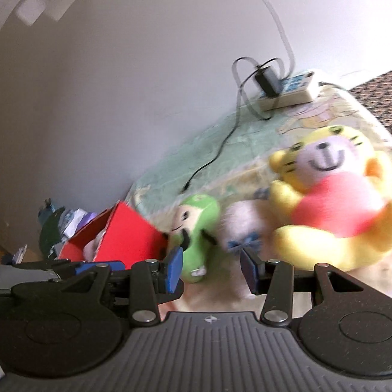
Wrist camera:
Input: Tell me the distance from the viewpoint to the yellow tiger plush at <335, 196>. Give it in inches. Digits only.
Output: 6.5
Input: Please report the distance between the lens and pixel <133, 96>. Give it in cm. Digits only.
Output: 64.5
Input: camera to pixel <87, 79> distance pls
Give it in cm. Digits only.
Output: 60.9
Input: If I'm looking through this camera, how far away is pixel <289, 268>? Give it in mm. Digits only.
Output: 84
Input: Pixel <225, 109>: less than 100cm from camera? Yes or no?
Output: Yes.
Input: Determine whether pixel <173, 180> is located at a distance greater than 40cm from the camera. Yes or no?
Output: Yes.
